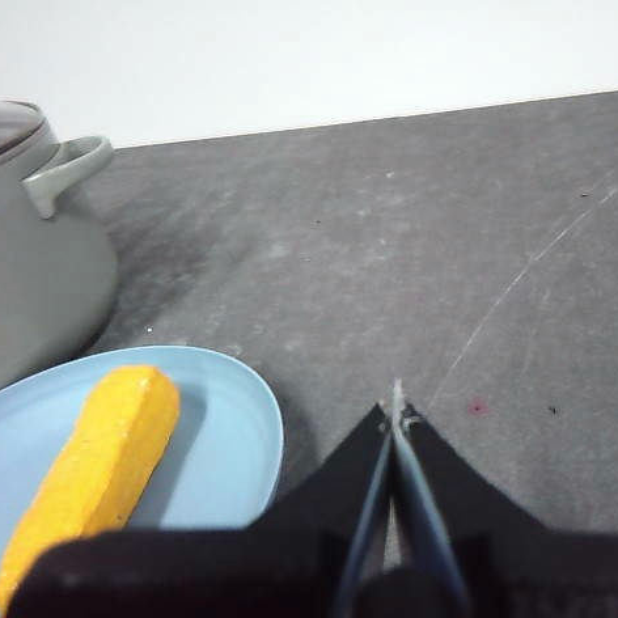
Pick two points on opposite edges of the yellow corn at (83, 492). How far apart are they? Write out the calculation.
Actual size ≈ 3.9 cm
Edges: (47, 473), (127, 517)
Apparent size = sqrt((127 - 47)^2 + (517 - 473)^2) = 91 px
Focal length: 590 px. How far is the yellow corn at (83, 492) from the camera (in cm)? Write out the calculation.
Depth = focal length * actual size / apparent size = 590 * 3.9 / 91 = 25.3 cm
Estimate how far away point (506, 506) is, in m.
0.086
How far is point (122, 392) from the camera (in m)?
0.285
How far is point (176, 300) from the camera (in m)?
0.436
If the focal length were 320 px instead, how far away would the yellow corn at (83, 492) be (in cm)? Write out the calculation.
Depth = focal length * actual size / apparent size = 320 * 3.9 / 91 = 13.7 cm
